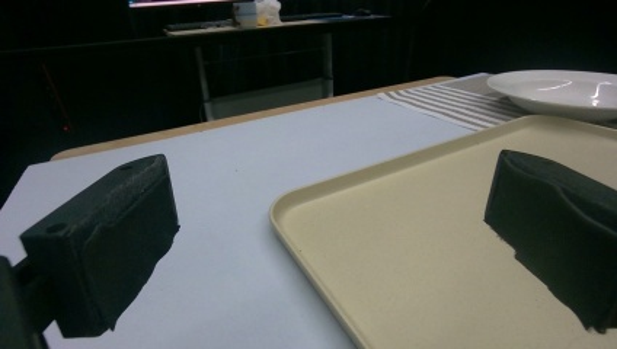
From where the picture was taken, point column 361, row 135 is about 409 mm away.
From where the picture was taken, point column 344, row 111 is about 502 mm away.
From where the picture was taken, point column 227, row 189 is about 306 mm away.
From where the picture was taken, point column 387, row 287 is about 189 mm away.
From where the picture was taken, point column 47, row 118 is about 1511 mm away.
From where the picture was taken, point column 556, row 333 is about 157 mm away.
